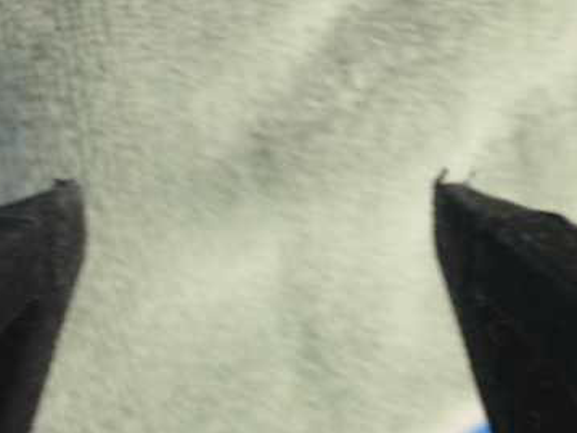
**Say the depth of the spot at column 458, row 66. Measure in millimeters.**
About 233 millimeters from the camera.

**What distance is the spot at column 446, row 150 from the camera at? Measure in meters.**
Roughly 0.236 meters from the viewpoint.

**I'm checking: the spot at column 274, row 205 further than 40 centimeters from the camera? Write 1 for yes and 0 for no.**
0

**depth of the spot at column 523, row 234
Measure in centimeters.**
Around 13.4 centimeters.

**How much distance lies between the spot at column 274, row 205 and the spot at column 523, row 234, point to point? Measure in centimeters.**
Approximately 9.1 centimeters.

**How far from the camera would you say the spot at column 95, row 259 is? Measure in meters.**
Close to 0.202 meters.

